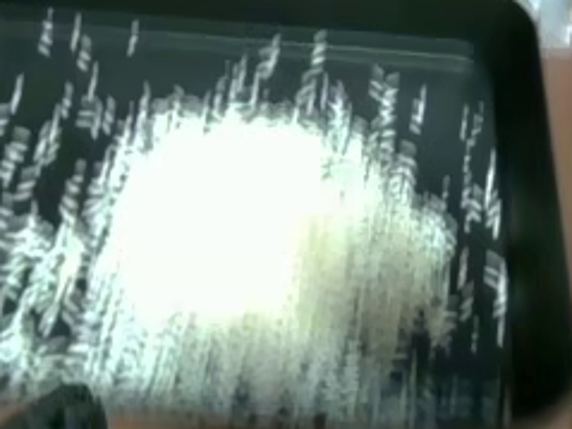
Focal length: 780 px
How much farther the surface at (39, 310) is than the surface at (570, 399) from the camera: 2.2 inches.
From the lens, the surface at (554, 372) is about 9.5 inches away.
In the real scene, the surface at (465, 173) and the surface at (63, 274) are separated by 6.0 inches, point to point.
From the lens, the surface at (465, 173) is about 11.8 inches away.
